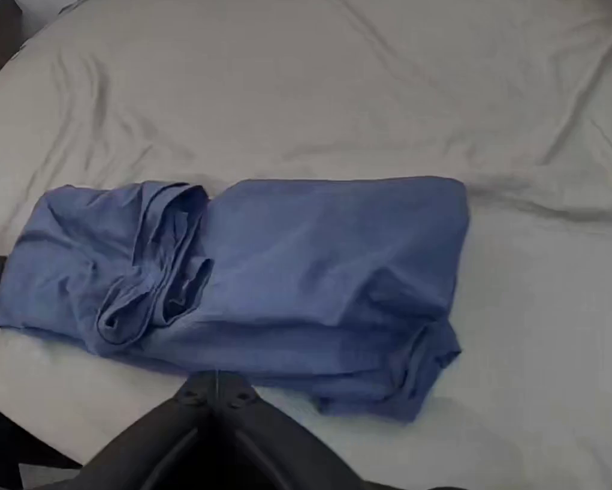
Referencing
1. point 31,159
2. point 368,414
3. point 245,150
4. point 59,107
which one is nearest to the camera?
point 368,414

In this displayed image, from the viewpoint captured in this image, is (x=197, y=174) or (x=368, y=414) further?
(x=197, y=174)

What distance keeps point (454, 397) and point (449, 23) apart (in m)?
0.47

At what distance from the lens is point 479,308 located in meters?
0.22

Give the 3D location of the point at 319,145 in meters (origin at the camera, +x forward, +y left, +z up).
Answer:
(0.311, -0.015, 0.092)

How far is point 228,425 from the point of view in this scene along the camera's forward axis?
7.7 centimetres

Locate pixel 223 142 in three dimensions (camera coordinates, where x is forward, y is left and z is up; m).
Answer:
(0.334, 0.082, 0.106)

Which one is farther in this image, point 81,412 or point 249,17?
point 249,17

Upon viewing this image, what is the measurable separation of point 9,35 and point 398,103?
6.166ft

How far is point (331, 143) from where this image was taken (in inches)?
12.23

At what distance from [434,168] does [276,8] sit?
16.96 inches

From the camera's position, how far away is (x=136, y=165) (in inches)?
13.28

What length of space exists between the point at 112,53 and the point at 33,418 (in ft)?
2.19

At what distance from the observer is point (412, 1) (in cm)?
45.0

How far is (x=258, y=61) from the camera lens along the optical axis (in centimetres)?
40.9

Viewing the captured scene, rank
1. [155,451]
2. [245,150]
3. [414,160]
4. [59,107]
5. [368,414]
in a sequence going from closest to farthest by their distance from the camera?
[155,451], [368,414], [414,160], [245,150], [59,107]

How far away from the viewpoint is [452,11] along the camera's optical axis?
1.391 feet

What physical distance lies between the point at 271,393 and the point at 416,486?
11.0 cm

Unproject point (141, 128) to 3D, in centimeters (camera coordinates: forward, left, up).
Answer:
(37.6, 20.1, 14.9)

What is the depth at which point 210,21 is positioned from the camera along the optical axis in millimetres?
517

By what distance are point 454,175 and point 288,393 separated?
0.21m

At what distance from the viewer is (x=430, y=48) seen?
0.38 m
